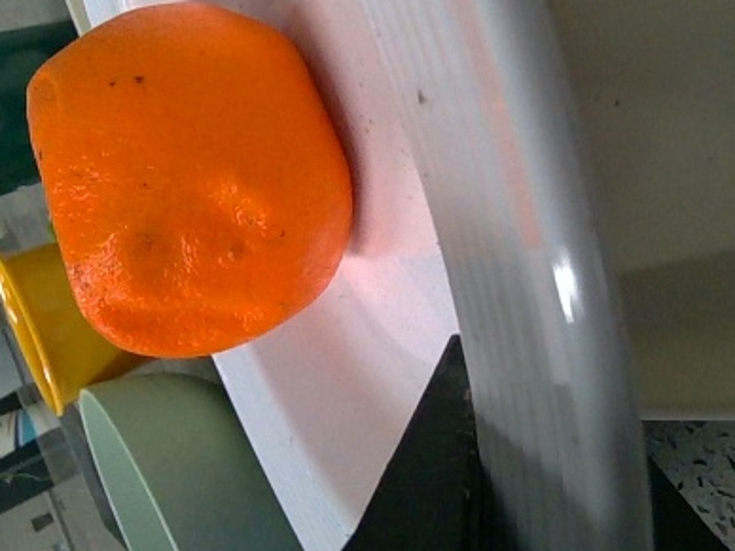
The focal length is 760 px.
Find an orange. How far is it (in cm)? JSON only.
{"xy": [188, 180], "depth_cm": 13.3}
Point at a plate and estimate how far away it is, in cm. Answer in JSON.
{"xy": [476, 103], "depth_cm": 5.8}
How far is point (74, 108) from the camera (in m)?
0.13
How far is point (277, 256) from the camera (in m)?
0.14
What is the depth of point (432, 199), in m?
0.07
